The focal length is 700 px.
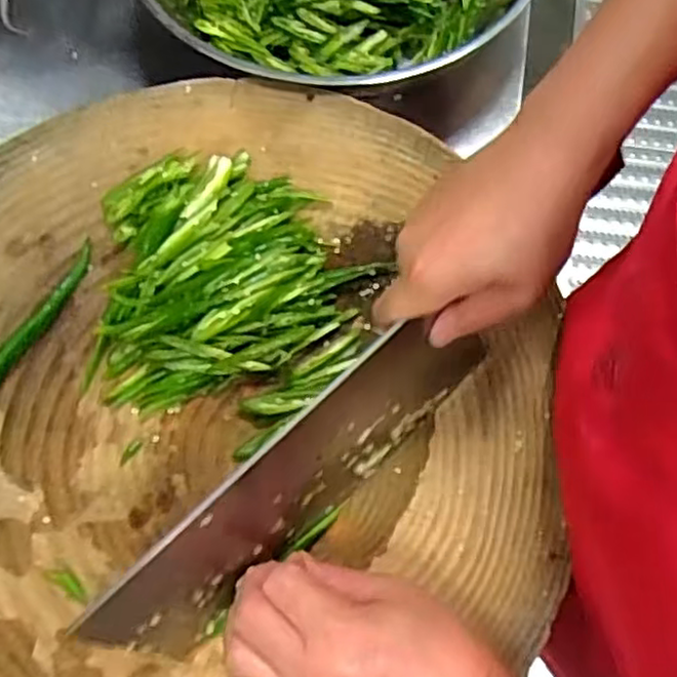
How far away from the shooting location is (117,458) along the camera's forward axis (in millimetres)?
450

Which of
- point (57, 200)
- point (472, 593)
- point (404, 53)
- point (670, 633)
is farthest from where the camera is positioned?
point (404, 53)

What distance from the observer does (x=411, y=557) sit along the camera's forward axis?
0.416 meters

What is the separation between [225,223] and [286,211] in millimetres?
40

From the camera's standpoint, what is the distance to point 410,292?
327mm

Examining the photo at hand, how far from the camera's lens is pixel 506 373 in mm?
432

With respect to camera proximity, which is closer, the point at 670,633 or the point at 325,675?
the point at 670,633

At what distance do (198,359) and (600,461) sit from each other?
25.7cm

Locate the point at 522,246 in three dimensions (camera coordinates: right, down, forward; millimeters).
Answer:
(85, -42, 308)

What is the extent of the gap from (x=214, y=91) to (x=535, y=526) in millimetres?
363

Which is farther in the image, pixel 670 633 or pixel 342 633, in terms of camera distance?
pixel 342 633

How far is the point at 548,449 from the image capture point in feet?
1.381

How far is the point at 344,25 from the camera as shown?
562mm

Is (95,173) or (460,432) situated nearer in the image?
(460,432)

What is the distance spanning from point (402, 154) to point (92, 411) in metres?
0.253

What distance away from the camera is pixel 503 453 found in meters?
0.423

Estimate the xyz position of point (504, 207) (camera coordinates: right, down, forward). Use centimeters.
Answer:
(7.5, -5.9, 30.3)

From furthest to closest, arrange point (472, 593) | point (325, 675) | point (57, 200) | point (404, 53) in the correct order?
point (404, 53)
point (57, 200)
point (472, 593)
point (325, 675)

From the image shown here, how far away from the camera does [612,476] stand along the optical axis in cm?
24.3

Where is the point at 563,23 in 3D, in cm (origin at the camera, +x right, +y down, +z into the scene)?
(53.0, -74.5, 151.2)

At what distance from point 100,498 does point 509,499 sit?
0.235 m

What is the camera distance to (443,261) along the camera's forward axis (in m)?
0.314
